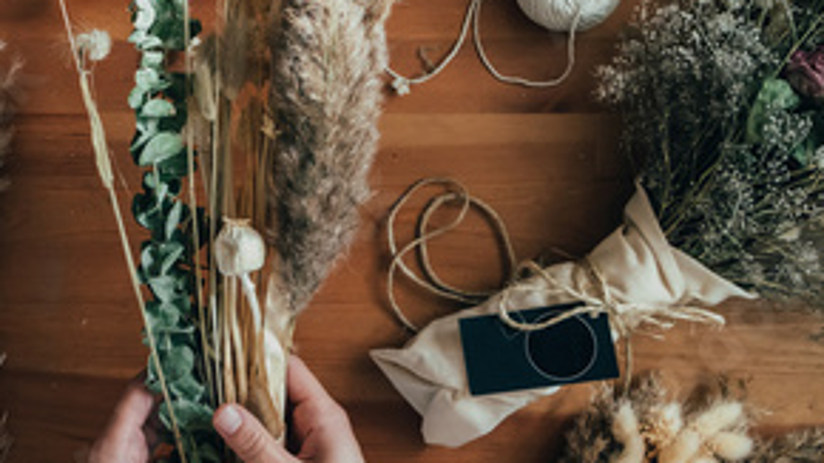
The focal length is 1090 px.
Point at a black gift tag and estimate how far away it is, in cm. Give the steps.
Location: (535, 350)
Opposite edges: (464, 353), (612, 345)
Apparent span = sqrt((612 - 464)**2 + (353 - 345)**2) = 148 px
True span ~ 8.8 cm
Depth = focal length * true span / apparent span = 1090 * 8.8 / 148 = 64.8 cm
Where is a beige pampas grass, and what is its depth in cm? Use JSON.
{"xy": [328, 86], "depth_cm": 52.0}
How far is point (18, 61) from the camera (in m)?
0.702
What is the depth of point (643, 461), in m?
0.654
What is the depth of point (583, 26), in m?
0.681
